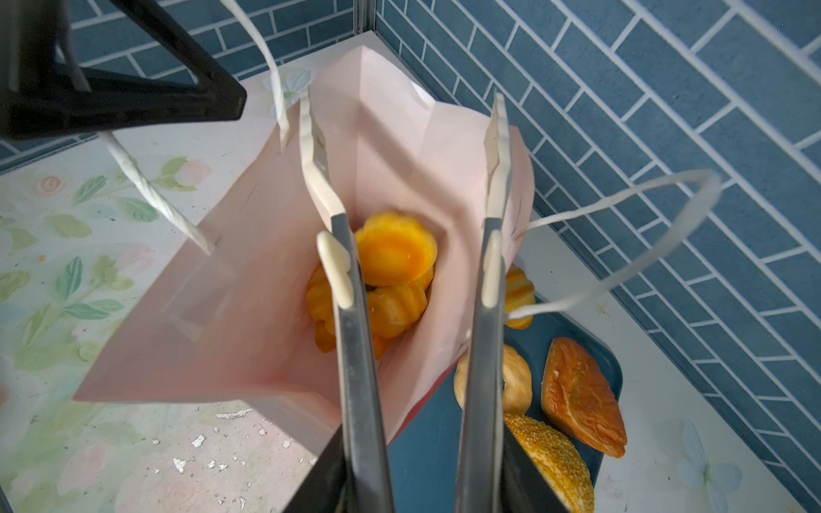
Gripper direction (vertical, image) to get away from the seeded oval loaf located at <550, 453>: up.
On the horizontal axis of the image, the flat reddish-brown pastry located at <577, 396> is positioned relative to the gripper on the right.
To avoid the seeded oval loaf located at <550, 453>, the gripper should sidestep left.
Given the location of the flat reddish-brown pastry located at <577, 396>, the move that brings the small ridged bun located at <518, 289> there in camera terms is 69 mm right, 127 mm down and 23 mm back.
